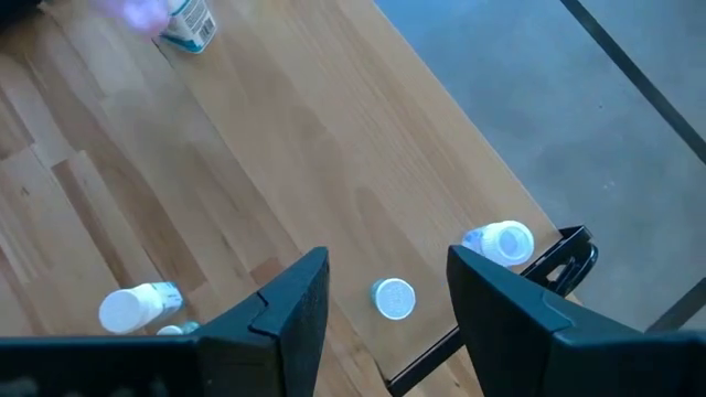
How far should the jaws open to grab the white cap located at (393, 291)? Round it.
About 3 centimeters.

